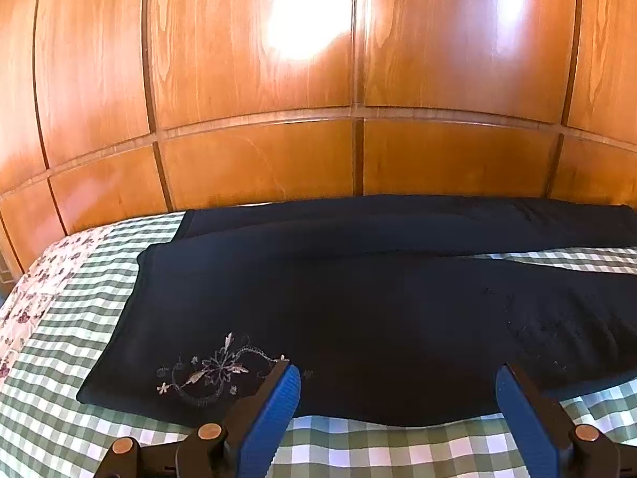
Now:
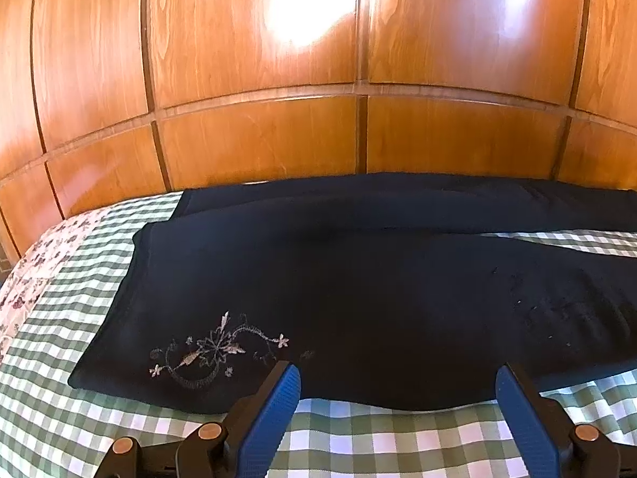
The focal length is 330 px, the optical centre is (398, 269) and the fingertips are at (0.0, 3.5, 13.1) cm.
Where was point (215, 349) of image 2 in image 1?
[220, 369]
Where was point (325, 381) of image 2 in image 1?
[325, 396]
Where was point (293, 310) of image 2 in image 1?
[293, 329]
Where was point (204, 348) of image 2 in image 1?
[209, 367]
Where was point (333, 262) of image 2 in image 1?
[331, 285]
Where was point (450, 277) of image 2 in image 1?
[443, 298]
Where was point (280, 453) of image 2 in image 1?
[282, 465]
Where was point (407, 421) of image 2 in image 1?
[401, 436]
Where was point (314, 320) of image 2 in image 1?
[314, 339]
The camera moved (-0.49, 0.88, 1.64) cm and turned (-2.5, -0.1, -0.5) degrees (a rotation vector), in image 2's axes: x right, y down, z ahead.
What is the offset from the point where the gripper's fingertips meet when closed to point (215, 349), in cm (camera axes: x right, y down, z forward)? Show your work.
Same point in image 1: (220, 369)
Lens distortion: too large to triangulate
Depth ≈ 26.4 cm
Right of the camera ≈ -16.8 cm
Down from the camera ≈ 7.4 cm
From the fingertips = (right, down, depth) − fingertips = (-16.8, 7.4, 26.4) − (0.0, 3.5, 13.1) = (-16.8, 3.9, 13.3) cm
Would closing now pinch that exact spot? no
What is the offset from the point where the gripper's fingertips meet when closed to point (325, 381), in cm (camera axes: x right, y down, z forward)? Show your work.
Same point in image 1: (325, 396)
Lens distortion: small
Corrected for the turn = (325, 396) rotated by (2.5, 0.1, 0.5) degrees = (326, 379)
Disparity in y = 379 − 381 = -2 px, too small to triangulate
Depth ≈ 24.3 cm
Right of the camera ≈ -5.7 cm
Down from the camera ≈ 8.7 cm
From the fingertips = (right, down, depth) − fingertips = (-5.7, 8.7, 24.3) − (0.0, 3.5, 13.1) = (-5.7, 5.2, 11.2) cm
Would closing now pinch that exact spot? no
